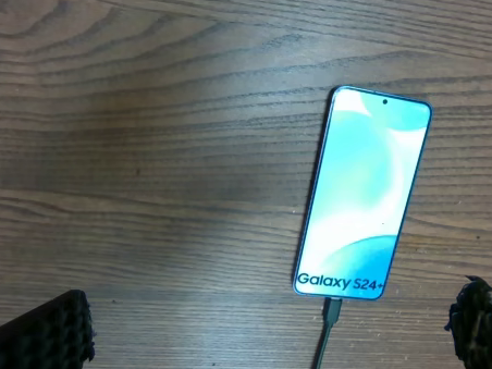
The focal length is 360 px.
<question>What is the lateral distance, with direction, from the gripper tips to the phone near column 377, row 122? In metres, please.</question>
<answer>0.080 m right</answer>
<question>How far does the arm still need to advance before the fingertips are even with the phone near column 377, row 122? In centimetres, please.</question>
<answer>~17.0 cm</answer>
